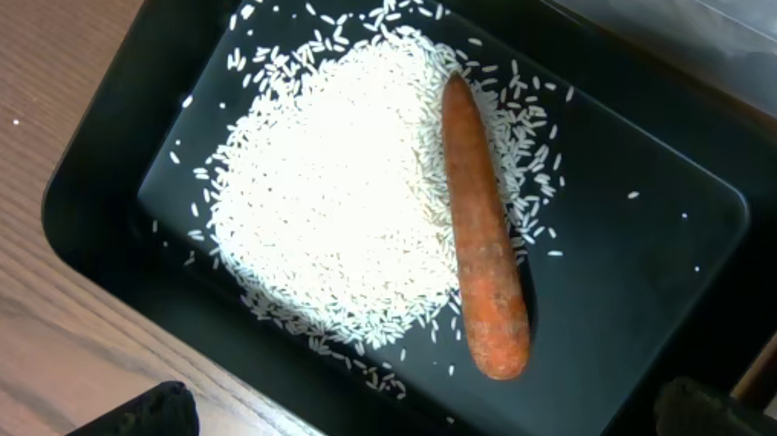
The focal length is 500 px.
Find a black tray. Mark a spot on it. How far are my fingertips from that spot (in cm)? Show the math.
Where the fingertips would meet: pixel (417, 406), depth: about 9.5 cm
Black tray: pixel (666, 297), depth: about 22.2 cm
Forward = object depth - fingertip depth = 22.2 - 9.5 = 12.7 cm
Right of the fingertips: about 11.0 cm
Down from the fingertips: about -0.4 cm
Straight-line distance = sqrt(forward^2 + right^2 + down^2) = sqrt(12.7^2 + 11.0^2 + (-0.4)^2) = 16.8 cm
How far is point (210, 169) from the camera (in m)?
0.234
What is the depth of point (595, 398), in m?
0.228
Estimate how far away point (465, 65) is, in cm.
22.0
